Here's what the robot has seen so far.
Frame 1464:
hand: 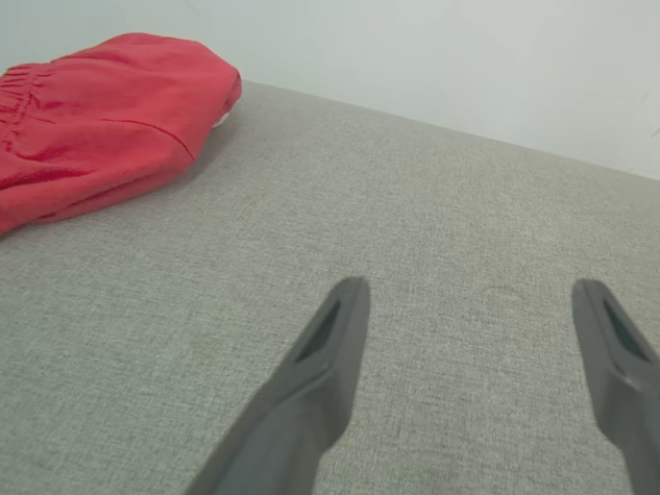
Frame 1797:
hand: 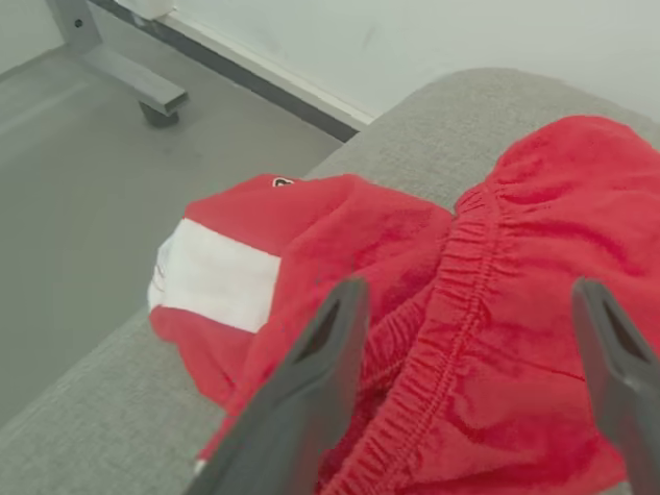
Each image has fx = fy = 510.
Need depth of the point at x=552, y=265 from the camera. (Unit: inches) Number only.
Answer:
6.0
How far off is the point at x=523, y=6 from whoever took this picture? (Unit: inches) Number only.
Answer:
17.6
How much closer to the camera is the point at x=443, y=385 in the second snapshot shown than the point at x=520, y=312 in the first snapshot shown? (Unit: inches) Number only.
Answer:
3.4
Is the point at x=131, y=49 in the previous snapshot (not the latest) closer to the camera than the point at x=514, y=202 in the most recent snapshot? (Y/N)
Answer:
N
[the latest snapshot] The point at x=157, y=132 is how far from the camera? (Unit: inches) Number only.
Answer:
32.6
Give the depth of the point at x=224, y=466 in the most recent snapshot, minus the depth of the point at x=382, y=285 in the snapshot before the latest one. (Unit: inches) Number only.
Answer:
-7.1
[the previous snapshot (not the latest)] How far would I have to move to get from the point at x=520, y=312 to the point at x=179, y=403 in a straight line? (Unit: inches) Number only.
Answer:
6.1
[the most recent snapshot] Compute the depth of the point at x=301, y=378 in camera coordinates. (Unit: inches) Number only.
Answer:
3.2
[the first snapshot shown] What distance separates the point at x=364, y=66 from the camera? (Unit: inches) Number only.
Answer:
24.5
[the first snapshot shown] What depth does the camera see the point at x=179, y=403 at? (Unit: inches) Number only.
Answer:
7.9
